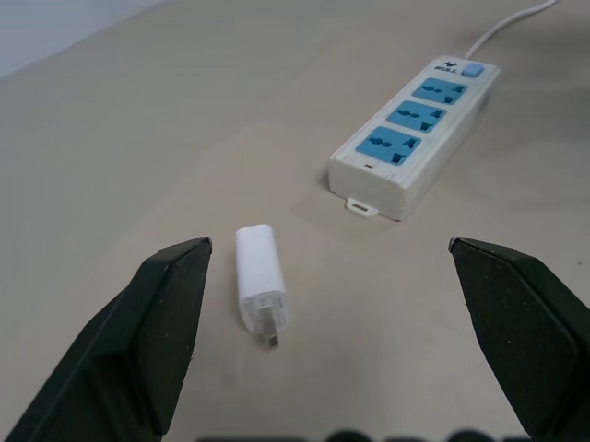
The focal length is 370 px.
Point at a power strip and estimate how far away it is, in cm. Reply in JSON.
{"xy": [383, 169], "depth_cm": 23.6}
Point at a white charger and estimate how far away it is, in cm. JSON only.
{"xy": [261, 283], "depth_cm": 19.1}
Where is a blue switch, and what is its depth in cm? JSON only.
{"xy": [472, 71], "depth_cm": 30.1}
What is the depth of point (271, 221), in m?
0.27
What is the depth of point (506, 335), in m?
0.08
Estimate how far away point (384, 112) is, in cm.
27.8
